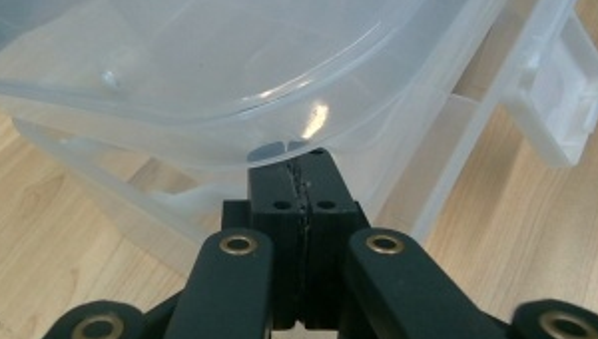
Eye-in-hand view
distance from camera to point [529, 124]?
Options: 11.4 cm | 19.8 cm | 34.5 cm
19.8 cm
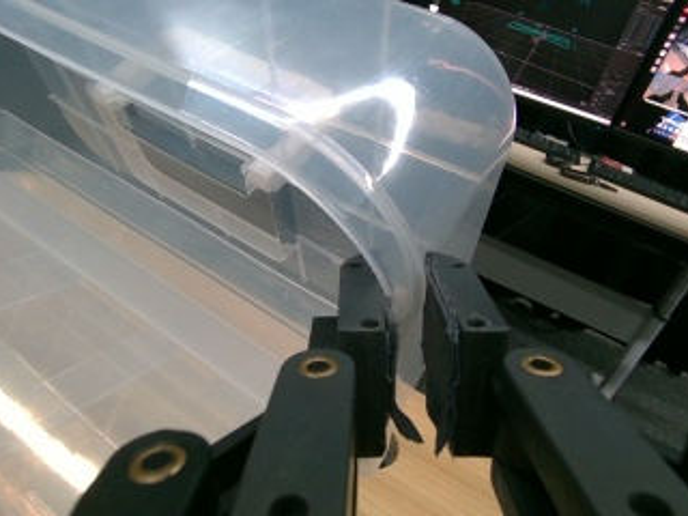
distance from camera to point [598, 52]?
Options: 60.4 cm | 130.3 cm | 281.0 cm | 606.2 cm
130.3 cm
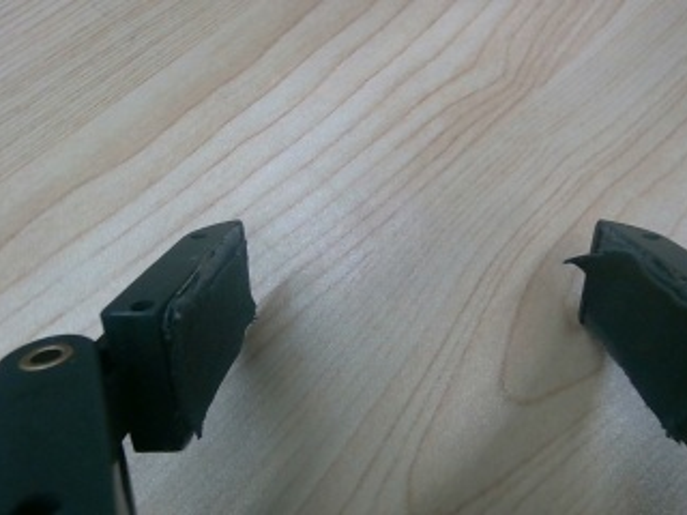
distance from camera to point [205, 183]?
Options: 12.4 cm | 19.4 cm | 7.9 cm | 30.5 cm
12.4 cm
